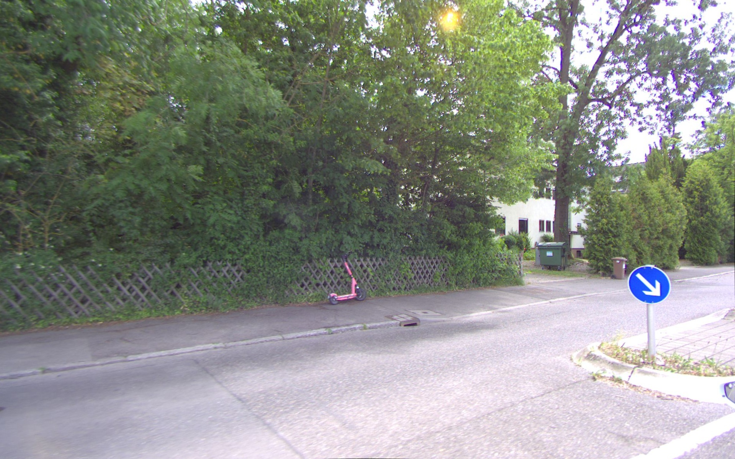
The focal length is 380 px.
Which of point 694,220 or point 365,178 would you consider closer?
point 365,178

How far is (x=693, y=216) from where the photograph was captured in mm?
26603

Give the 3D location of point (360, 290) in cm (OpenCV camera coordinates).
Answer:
(-26, 144, 972)

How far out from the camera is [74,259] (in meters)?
7.31

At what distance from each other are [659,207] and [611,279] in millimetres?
9340

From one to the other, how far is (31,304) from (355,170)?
24.1ft

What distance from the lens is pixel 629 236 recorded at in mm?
18454

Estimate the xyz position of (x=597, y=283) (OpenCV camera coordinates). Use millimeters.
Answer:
(8414, 1828, 13953)

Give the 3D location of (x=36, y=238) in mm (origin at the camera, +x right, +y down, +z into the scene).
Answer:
(-5860, 97, 6624)

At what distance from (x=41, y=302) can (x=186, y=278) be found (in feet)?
7.47

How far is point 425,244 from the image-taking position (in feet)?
37.7

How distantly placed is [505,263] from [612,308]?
4.84 metres

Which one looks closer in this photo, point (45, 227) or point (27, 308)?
point (27, 308)

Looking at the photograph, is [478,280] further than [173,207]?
Yes

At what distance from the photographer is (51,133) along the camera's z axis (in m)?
7.36

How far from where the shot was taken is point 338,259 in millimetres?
9725

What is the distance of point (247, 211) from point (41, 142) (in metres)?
4.08

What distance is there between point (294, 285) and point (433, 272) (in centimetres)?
448

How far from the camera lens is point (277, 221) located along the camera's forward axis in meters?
11.2

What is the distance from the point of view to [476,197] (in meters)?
12.8

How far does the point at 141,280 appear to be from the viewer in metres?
7.21

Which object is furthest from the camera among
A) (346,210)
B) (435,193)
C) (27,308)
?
(435,193)

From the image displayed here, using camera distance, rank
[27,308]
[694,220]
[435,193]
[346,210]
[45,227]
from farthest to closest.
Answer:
[694,220] > [435,193] > [346,210] > [45,227] > [27,308]
